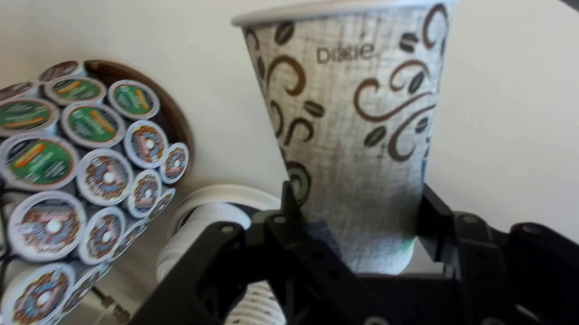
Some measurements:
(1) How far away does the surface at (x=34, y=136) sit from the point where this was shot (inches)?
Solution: Roughly 9.3 inches.
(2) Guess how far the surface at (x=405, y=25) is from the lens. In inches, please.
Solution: Roughly 3.9 inches.
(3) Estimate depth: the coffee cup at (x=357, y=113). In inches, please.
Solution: Roughly 4.4 inches.
